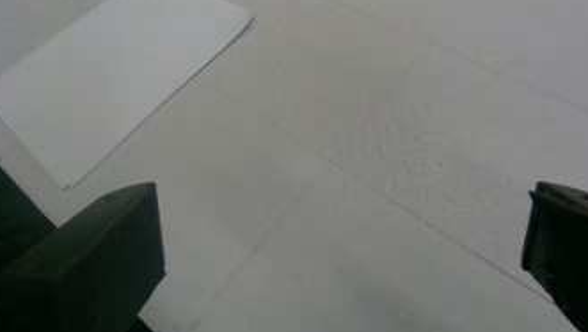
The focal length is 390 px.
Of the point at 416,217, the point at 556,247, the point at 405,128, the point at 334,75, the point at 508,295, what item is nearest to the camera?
the point at 556,247

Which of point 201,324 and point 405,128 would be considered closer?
point 201,324

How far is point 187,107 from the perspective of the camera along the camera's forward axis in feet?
0.71

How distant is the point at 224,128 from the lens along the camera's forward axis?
0.21m

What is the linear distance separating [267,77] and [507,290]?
15.7cm

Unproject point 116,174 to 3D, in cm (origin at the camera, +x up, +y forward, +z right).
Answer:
(-0.5, 20.4, -9.2)

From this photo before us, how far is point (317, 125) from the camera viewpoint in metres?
0.20

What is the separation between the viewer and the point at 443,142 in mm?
183

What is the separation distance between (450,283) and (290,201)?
0.253 feet

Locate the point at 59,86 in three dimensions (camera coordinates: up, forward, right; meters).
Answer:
(0.049, 0.242, -0.144)

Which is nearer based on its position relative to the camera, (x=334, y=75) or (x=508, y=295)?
(x=508, y=295)

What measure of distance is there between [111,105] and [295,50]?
0.11m

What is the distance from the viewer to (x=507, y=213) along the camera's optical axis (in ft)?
0.53

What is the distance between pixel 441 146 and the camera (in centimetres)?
18.3

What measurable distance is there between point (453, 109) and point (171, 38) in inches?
6.86

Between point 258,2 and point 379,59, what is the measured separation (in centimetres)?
9.1

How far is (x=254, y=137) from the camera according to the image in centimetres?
20.1

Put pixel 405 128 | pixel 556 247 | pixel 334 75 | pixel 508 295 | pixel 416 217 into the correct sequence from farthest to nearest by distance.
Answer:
pixel 334 75 → pixel 405 128 → pixel 416 217 → pixel 508 295 → pixel 556 247

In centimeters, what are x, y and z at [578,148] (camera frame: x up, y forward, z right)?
(0.8, 17.1, 13.0)

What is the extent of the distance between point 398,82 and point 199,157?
111 mm

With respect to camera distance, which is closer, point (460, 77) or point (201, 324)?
point (201, 324)

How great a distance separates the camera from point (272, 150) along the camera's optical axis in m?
0.20

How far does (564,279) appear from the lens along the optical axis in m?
0.08
